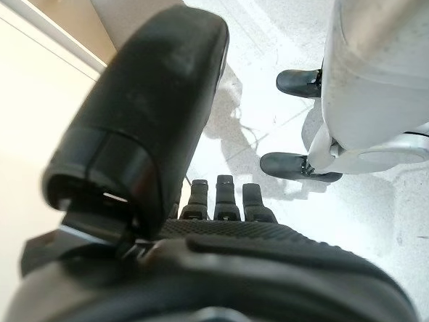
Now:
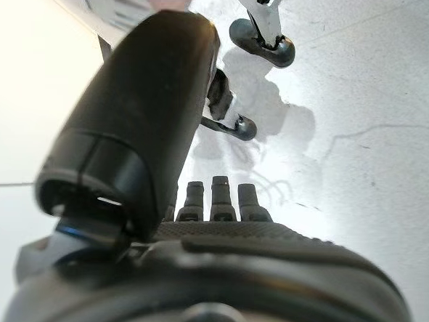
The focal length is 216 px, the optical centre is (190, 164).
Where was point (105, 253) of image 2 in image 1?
on the gripper
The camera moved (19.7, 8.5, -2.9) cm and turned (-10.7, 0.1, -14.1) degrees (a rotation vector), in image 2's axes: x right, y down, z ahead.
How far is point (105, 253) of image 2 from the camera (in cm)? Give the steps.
Match in image 1: it moves with the camera, so can't triangulate
Estimated depth ~ 5.1 cm
